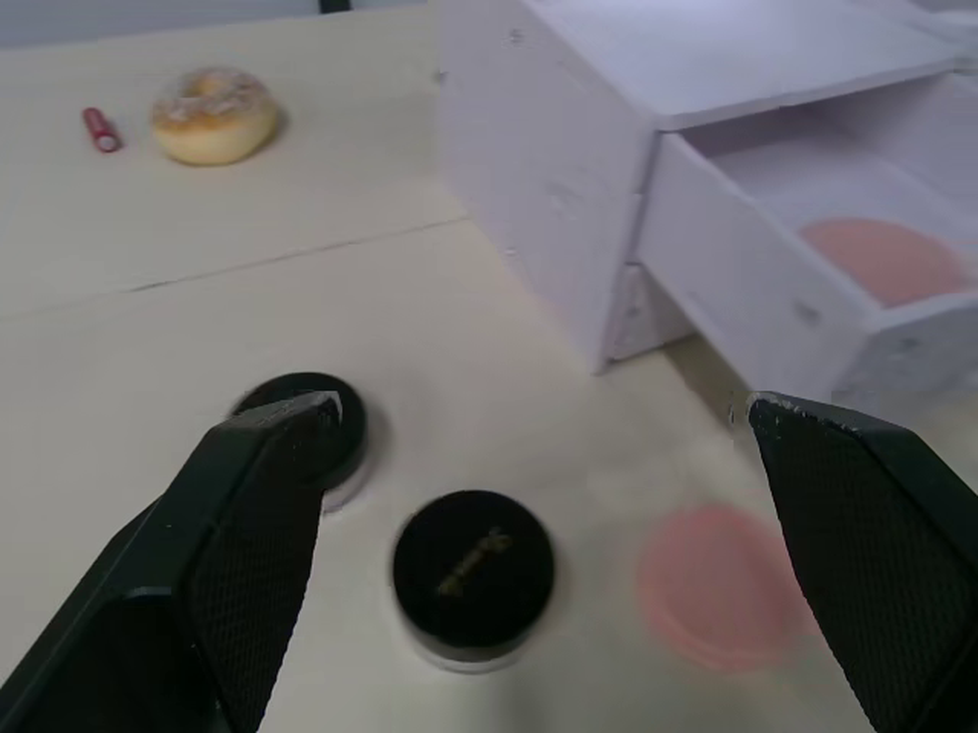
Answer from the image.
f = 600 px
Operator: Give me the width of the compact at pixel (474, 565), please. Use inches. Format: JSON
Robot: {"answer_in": 2.0}
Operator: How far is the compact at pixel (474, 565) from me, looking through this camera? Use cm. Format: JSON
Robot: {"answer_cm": 18.9}
